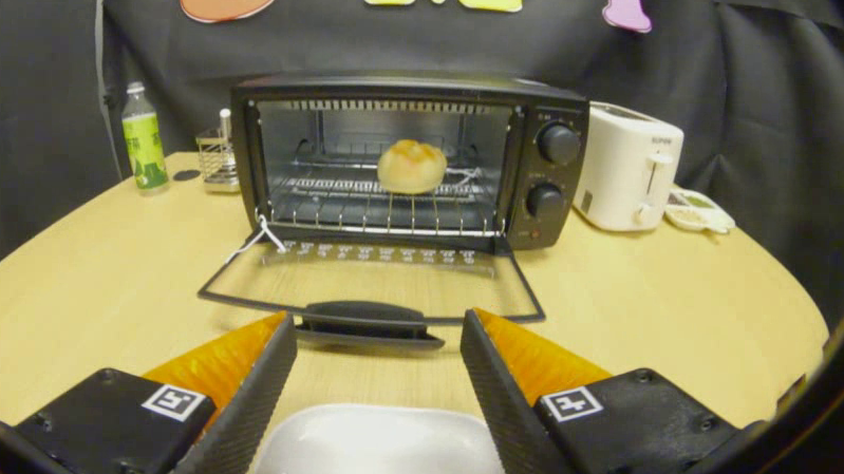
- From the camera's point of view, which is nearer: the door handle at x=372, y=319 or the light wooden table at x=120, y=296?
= door handle
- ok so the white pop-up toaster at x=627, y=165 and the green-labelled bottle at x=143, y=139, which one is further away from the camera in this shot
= green-labelled bottle
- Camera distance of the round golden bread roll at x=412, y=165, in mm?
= 320
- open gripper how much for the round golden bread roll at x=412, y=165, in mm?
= 66
